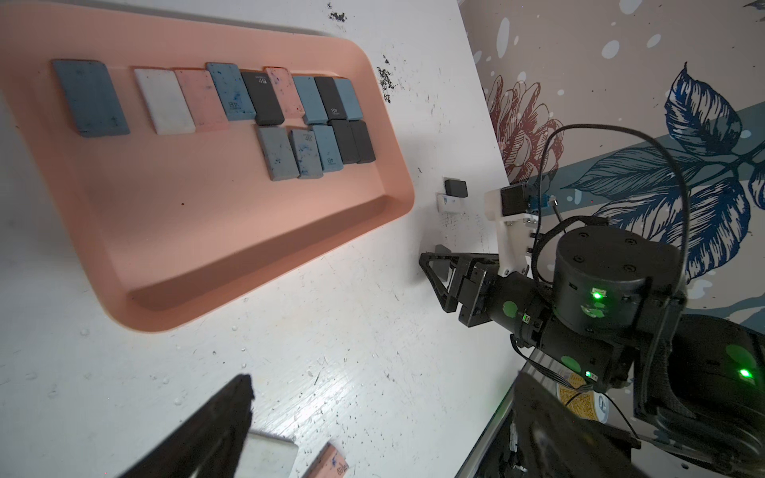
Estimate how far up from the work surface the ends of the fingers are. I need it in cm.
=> approx. 16.9 centimeters
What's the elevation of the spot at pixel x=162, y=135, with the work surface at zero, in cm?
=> approx. 0.0 centimeters
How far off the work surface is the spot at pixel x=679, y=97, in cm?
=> approx. 25.1 centimeters
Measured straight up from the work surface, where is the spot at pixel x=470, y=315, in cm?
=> approx. 8.0 centimeters
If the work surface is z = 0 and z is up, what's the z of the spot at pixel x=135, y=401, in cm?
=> approx. 0.0 centimeters
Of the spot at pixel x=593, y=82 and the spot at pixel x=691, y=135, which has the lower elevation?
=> the spot at pixel x=593, y=82
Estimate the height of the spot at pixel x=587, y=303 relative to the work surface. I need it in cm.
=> approx. 18.9 centimeters
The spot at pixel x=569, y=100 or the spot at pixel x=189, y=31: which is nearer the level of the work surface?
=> the spot at pixel x=189, y=31
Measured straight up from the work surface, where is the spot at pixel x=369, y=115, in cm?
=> approx. 1.8 centimeters
